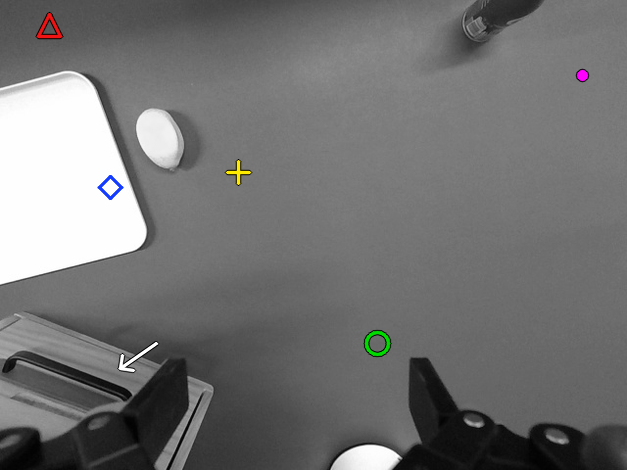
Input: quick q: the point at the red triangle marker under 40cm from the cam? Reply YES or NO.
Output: NO.
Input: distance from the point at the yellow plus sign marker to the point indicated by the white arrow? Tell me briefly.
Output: Around 35.6cm, point to point.
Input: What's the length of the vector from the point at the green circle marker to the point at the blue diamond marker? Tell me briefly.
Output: Roughly 49.6cm in a straight line.
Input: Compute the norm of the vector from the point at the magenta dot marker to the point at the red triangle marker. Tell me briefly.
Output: About 76.5cm apart.
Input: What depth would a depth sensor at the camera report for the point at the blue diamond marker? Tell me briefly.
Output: 56.8cm, roughly.
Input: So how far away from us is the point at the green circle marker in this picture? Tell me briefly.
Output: Looks like 64.6cm.
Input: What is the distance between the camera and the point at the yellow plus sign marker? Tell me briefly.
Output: Maybe 57.2cm.
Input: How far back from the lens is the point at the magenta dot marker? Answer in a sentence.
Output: I'd estimate 55.3cm.
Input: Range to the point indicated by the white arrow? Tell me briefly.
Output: Roughly 58.2cm from the viewpoint.
